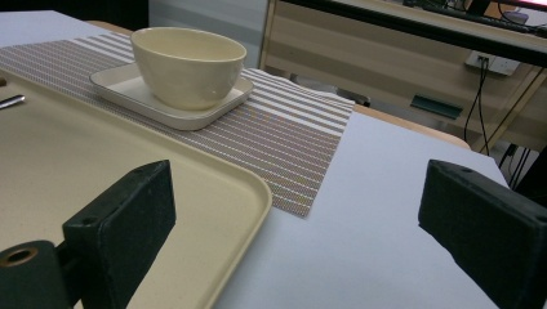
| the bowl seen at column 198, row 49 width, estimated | 10.3 cm. |
